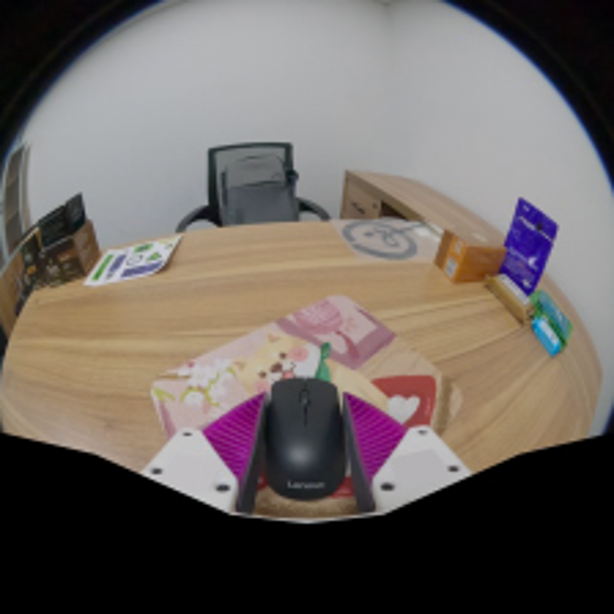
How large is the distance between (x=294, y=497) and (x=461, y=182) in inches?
51.81

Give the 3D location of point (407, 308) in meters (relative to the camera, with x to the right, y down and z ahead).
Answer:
(0.134, 0.003, 0.304)

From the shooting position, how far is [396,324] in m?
0.28

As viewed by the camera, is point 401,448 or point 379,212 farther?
point 379,212

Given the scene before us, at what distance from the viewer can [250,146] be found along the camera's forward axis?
37.18 inches

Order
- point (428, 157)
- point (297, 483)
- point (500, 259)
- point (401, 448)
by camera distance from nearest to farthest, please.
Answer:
point (401, 448)
point (297, 483)
point (500, 259)
point (428, 157)

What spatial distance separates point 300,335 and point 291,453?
145mm

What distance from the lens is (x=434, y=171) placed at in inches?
41.29

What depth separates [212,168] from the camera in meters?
0.93

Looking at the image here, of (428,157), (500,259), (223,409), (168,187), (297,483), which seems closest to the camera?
(297,483)

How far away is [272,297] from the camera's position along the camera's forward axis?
11.89 inches

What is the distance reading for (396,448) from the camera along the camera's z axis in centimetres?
8.7

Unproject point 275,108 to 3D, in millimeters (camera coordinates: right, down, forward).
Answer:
(-194, -1198, 1065)

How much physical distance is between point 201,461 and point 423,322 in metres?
0.29

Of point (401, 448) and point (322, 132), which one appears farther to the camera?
point (322, 132)

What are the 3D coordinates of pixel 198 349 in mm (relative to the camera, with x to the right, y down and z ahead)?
(-114, 46, 232)

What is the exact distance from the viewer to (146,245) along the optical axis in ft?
1.32

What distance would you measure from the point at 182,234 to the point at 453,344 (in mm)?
517

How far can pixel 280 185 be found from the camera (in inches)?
37.09

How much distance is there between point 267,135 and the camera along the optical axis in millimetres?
1183

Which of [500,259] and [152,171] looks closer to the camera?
[500,259]

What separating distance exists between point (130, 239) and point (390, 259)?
5.856 feet

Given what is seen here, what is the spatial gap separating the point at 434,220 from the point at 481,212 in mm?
494
